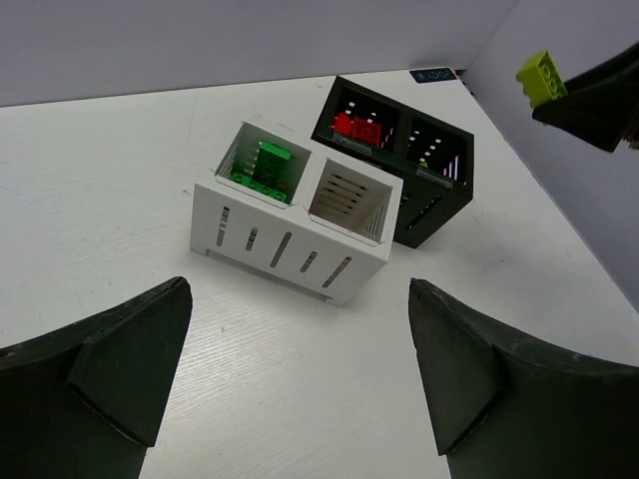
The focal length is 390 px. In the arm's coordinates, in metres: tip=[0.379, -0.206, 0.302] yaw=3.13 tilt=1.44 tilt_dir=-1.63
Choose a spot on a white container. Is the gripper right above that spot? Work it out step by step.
White container: pixel (324, 239)
Where the gripper would land: (218, 405)
Error right in the image ≈ 0.068 m
Error up in the image ≈ 0.128 m
Image right, in the arm's axes = (cos(yaw), sin(yaw)) = (cos(3.13), sin(3.13)) = (-1.000, 0.012)
Image up, in the arm's axes = (-sin(yaw), cos(yaw)) = (-0.012, -1.000)
Move = error right · image right + error up · image up = 0.068 · (-1.000, 0.012) + 0.128 · (-0.012, -1.000) = (-0.070, -0.127) m
New position = tip + move = (0.379, -0.206) + (-0.070, -0.127) = (0.309, -0.333) m
Length of the move = √((-0.070)² + (-0.127)²) = 0.145 m
Lined up (within 0.02 m)? 0.145 ≥ 0.02, so no
